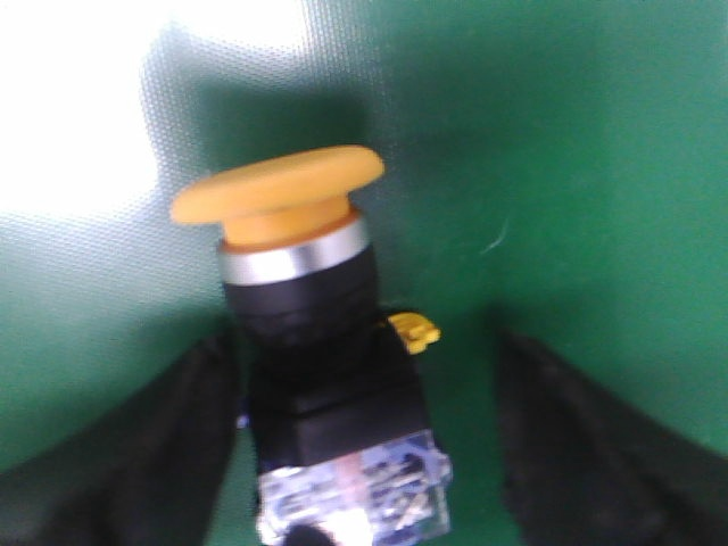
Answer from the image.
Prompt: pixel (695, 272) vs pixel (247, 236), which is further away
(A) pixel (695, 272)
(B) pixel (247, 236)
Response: (A) pixel (695, 272)

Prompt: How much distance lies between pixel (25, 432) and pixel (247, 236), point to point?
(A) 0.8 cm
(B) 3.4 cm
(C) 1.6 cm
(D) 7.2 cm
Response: (D) 7.2 cm

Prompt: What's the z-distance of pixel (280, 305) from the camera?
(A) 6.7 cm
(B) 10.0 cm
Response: (B) 10.0 cm

